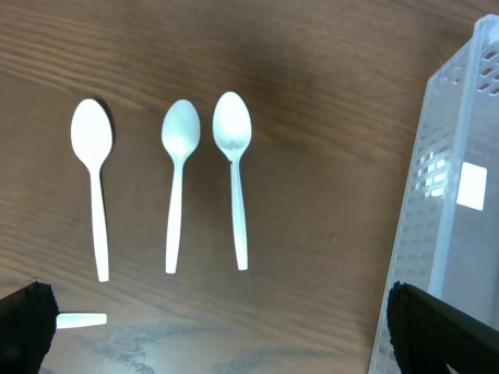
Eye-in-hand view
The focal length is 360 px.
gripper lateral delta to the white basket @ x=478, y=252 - Right 25 cm
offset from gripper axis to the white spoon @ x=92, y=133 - Left 12 cm, down 4 cm
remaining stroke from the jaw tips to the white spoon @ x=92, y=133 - 25 cm
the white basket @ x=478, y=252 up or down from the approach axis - Down
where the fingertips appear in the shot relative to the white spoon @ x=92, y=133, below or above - Below
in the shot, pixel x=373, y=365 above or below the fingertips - Below
